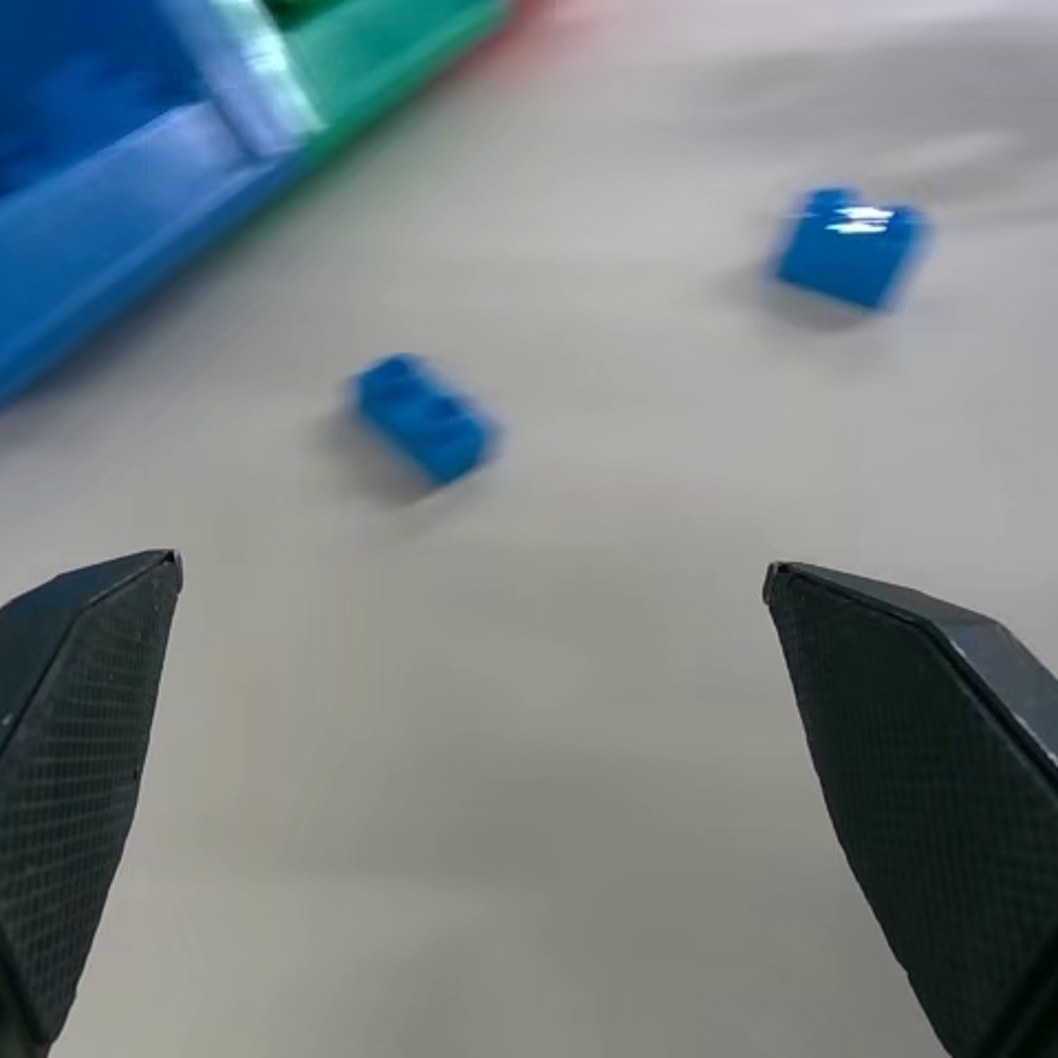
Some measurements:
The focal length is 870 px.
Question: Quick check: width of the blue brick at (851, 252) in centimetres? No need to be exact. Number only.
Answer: 3

